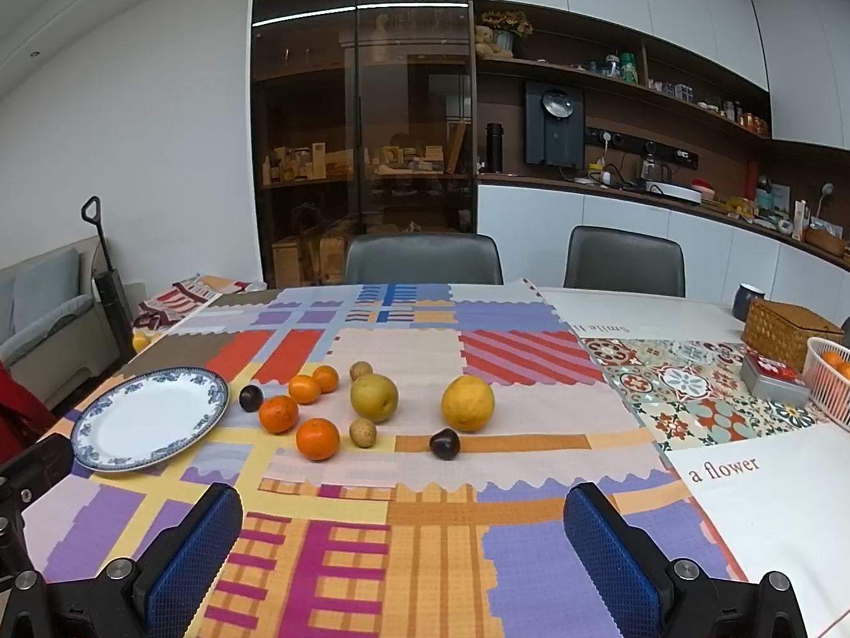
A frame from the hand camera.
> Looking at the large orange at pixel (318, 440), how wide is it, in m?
My estimate is 0.041 meters.
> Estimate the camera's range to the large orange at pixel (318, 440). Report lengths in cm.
About 34.4 centimeters from the camera.
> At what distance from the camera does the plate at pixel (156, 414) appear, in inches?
About 16.2 inches from the camera.
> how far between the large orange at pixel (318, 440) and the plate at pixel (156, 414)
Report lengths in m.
approx 0.238 meters
